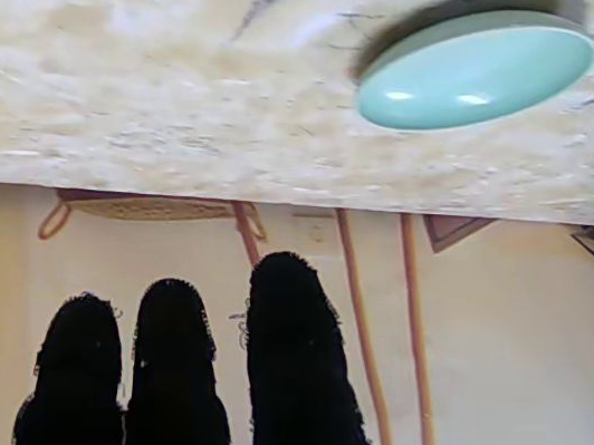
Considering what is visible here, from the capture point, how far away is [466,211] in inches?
24.51

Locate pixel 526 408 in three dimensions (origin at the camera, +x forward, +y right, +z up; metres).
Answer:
(0.595, 0.202, -0.167)

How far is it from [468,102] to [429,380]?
0.310 metres

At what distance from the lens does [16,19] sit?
0.226m

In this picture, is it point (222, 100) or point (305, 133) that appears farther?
point (305, 133)

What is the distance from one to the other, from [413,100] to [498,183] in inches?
9.83

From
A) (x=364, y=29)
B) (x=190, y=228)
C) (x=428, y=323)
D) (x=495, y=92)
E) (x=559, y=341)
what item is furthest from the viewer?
(x=559, y=341)

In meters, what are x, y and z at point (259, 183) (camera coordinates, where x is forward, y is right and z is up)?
(0.468, -0.030, 0.030)

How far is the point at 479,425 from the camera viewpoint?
1.848 feet

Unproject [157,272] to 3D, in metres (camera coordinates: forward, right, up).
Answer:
(0.463, -0.108, -0.039)

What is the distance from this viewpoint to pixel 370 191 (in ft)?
1.706

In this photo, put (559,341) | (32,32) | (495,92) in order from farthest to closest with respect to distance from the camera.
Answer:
(559,341) > (495,92) > (32,32)

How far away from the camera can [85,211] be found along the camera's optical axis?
44.6cm

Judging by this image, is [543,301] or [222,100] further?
[543,301]

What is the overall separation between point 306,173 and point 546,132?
15.9cm

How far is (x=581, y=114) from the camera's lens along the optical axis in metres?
0.405

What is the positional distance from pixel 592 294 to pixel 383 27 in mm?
540

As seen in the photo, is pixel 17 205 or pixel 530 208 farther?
pixel 530 208

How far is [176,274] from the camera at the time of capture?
1.548ft

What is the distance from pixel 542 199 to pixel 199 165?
342 millimetres

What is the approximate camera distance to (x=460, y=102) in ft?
1.048

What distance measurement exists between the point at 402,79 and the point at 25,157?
237 millimetres

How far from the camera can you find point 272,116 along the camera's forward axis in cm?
35.1
